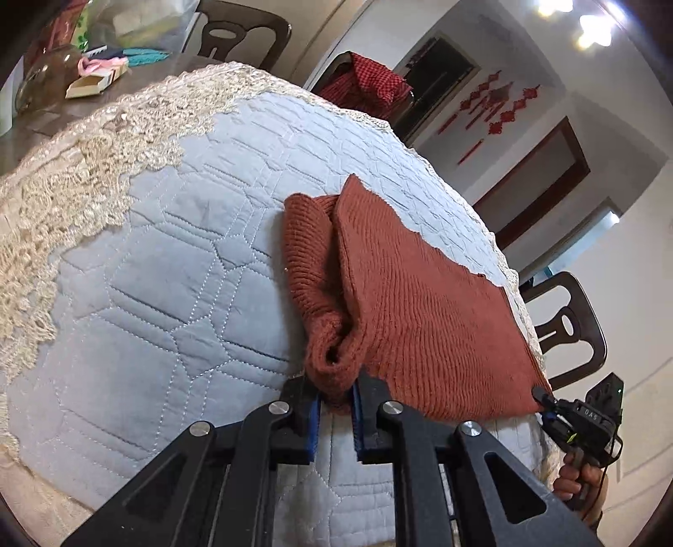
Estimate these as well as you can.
How far does the camera sit from the surface at (538, 416)?
(A) 25.4 centimeters
(B) 12.6 centimeters
(C) 50.9 centimeters
(A)
Give me the depth of the surface at (238, 410).
(A) 9.8 centimeters
(B) 4.7 centimeters
(A)
From the surface at (538, 416), how far is the surface at (238, 410)?
(A) 39.6 centimeters
(B) 81.4 centimeters
(A)
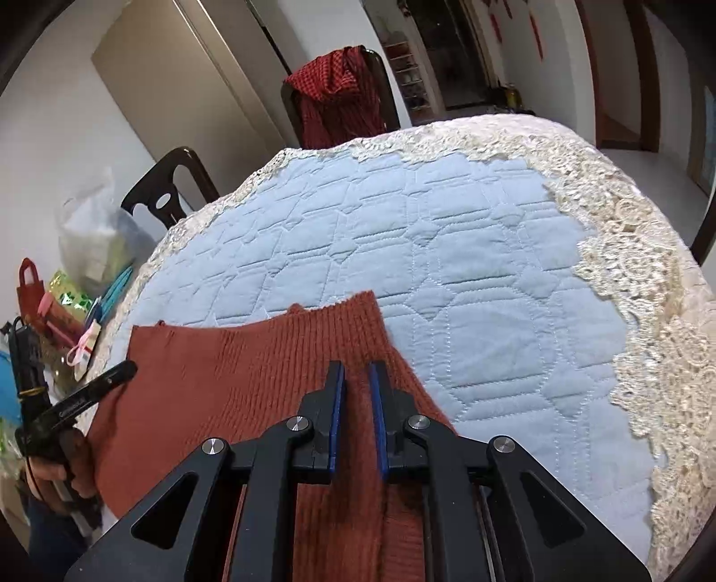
How far does the camera sit from the surface at (525, 374)?
(A) 18.4 centimeters
(B) 11.8 centimeters
(C) 7.6 centimeters
(B)
Give me the depth of the surface at (196, 375).
(A) 39.0 centimeters
(B) 20.2 centimeters
(B)
From the surface at (513, 299), how far is the surface at (525, 374)?
(A) 8.8 centimeters
(B) 4.7 centimeters
(B)
